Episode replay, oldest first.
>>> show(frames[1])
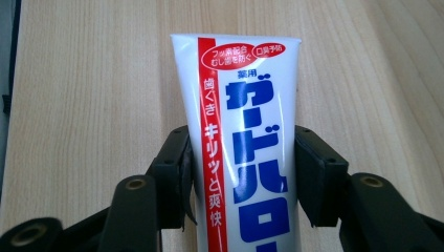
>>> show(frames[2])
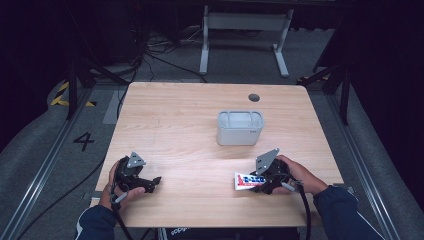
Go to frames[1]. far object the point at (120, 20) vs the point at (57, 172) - the point at (120, 20)
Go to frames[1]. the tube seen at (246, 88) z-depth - 77 mm
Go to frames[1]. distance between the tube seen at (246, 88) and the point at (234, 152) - 22 mm
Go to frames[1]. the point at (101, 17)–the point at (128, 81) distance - 47 mm
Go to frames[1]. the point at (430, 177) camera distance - 120 mm
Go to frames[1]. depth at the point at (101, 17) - 139 mm
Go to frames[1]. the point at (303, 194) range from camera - 79 mm
